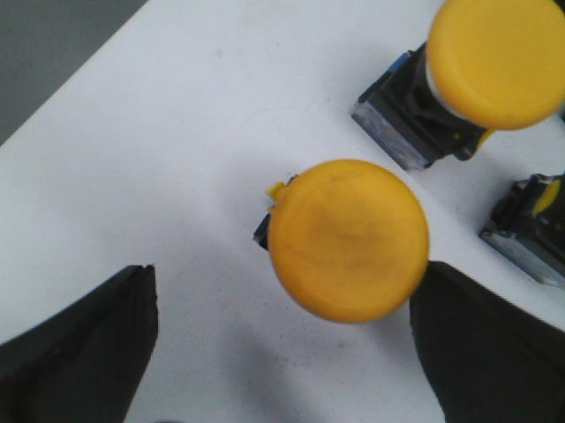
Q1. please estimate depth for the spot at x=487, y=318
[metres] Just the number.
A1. 0.084

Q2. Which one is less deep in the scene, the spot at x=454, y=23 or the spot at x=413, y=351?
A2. spot at x=454, y=23

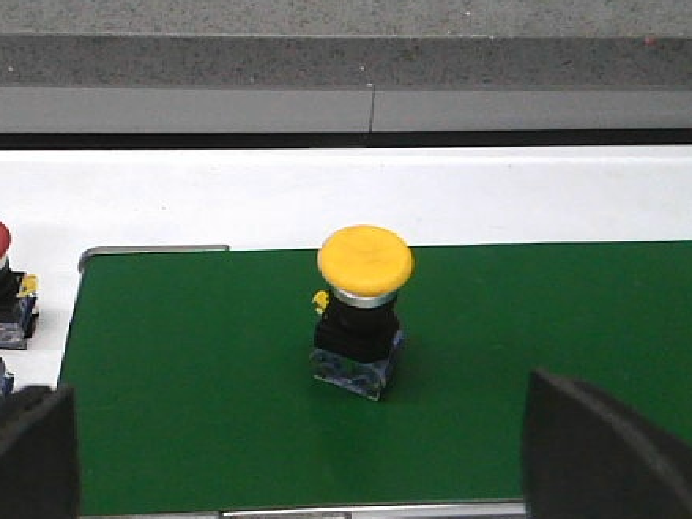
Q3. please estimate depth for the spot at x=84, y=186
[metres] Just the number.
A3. 0.546

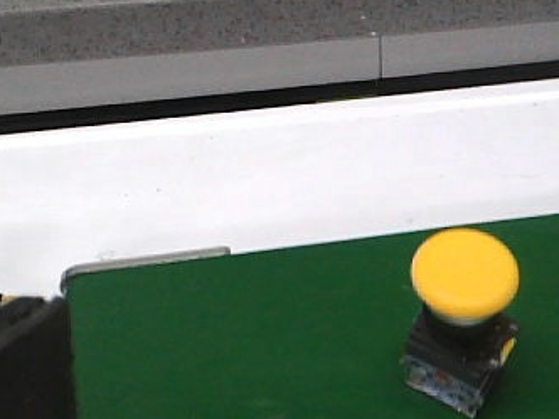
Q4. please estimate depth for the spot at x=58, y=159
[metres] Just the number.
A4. 0.553

